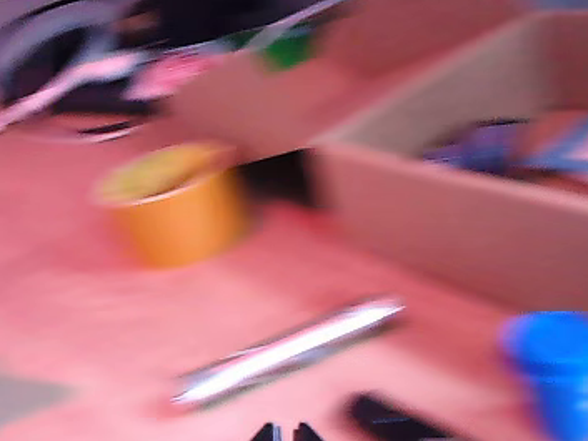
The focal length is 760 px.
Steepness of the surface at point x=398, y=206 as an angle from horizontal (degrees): 88
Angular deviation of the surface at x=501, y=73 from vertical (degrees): 1
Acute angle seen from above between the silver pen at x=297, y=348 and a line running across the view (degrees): 20
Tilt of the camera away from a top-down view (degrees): 63
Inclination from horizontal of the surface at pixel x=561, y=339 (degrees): 2
